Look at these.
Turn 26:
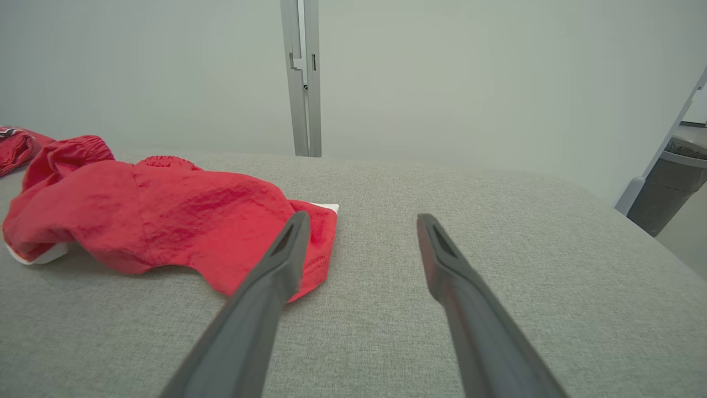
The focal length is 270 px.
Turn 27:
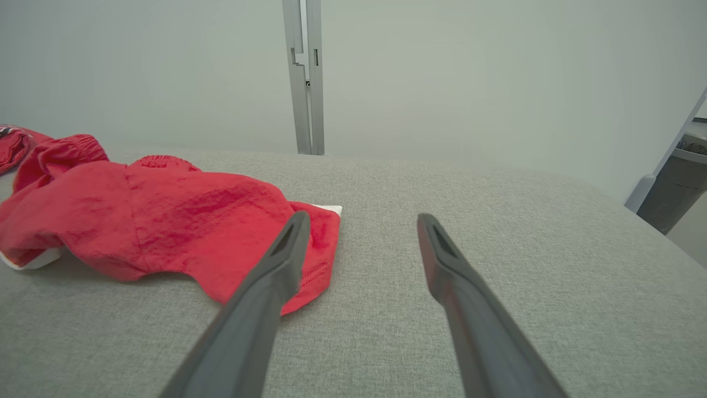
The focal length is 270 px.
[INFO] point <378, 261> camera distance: 24.5 cm
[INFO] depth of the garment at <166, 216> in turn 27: 21.5 cm
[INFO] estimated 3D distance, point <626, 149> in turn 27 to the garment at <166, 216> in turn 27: 103.8 cm
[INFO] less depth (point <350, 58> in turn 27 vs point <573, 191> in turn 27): point <573, 191> in turn 27
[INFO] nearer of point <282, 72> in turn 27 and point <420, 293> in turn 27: point <420, 293> in turn 27
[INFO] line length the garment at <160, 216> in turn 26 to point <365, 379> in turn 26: 20.3 cm
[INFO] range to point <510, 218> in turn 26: 32.7 cm
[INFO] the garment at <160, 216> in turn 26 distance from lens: 22.3 cm
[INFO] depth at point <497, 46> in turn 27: 60.1 cm
